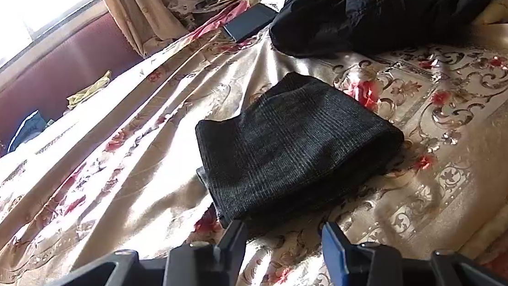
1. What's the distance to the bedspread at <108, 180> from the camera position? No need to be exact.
Its depth is about 0.55 meters.
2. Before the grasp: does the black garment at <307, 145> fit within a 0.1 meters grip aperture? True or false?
False
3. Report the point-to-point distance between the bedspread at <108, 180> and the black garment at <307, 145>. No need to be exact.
Close to 0.37 meters.
